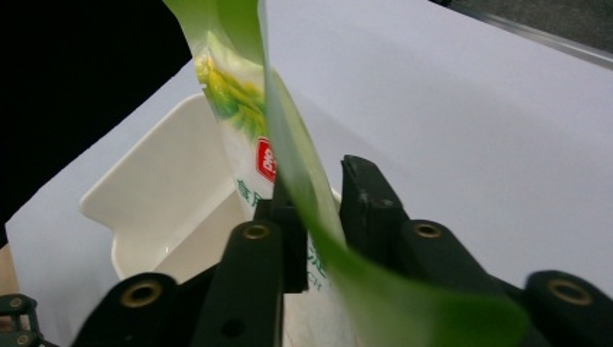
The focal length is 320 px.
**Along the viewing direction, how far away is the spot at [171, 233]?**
Around 27.2 cm.

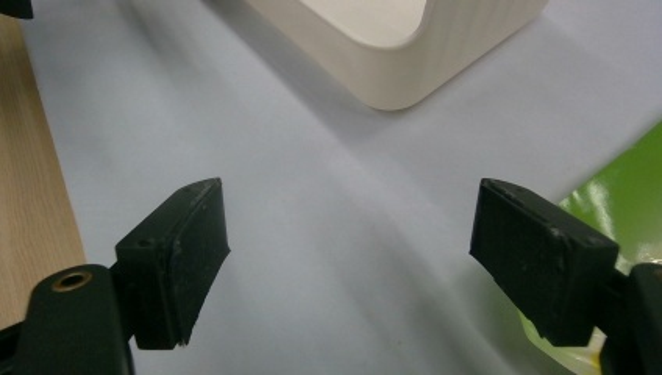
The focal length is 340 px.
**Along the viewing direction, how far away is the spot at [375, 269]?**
Around 14.0 cm.

